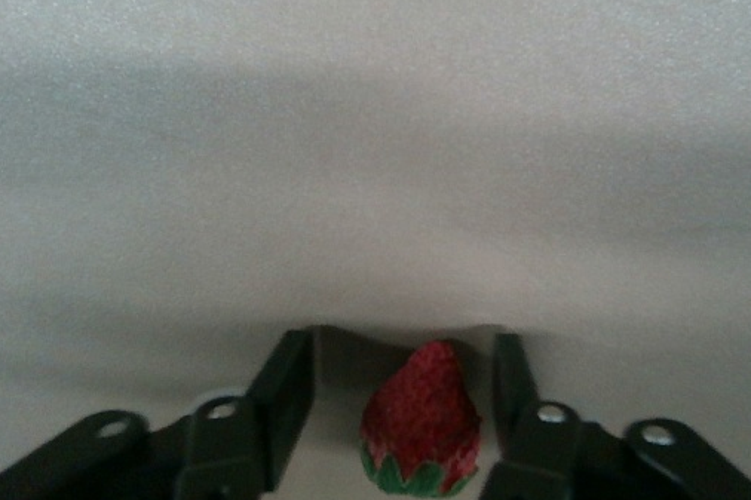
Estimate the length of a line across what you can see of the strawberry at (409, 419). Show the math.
Real size ≈ 2.9 cm
Opposite edges: (362, 419), (480, 419)
Apparent size = 480 - 362 = 118 px
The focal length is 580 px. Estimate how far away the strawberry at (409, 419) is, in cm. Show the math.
Depth = focal length × real size / apparent size = 580 × 2.9 / 118 = 14.3 cm
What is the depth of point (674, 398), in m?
0.16
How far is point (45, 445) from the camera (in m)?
0.10
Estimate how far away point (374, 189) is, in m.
0.15
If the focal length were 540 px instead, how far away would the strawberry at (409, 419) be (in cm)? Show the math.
Depth = focal length × real size / apparent size = 540 × 2.9 / 118 = 13.3 cm
